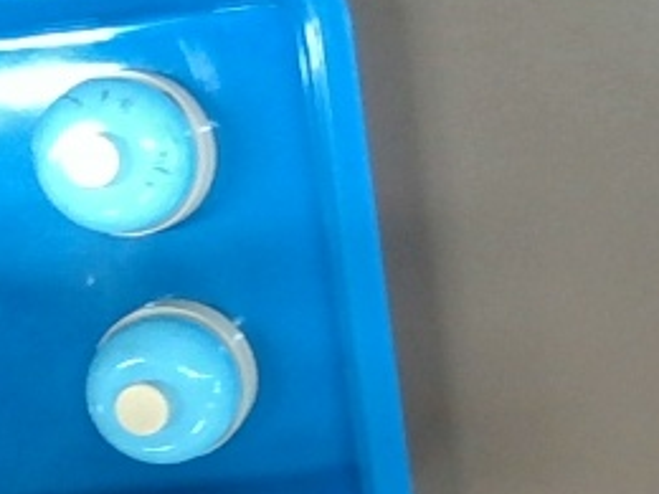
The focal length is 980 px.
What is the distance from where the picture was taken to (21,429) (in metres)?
0.440

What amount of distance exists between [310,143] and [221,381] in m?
0.098

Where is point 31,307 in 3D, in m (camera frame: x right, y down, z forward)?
(-0.119, 0.025, 0.430)

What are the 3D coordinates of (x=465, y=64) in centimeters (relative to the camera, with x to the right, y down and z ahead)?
(5.3, -7.1, 37.8)

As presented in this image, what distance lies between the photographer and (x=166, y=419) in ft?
1.245

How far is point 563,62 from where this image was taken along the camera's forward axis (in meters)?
0.369

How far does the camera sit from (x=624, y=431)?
389 mm

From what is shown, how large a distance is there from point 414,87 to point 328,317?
0.099 m

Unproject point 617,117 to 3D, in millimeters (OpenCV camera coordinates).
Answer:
(111, -50, 369)

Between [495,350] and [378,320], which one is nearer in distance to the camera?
[378,320]

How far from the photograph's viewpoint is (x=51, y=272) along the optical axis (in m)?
0.425

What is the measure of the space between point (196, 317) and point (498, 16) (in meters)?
0.166

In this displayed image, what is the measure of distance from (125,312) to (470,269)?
0.142 metres

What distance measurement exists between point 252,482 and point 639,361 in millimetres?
170

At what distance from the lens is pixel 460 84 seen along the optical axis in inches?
14.95

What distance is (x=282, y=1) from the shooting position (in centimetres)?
37.6

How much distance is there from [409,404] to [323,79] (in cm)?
13.8

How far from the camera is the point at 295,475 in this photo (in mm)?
418

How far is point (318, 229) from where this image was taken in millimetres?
399
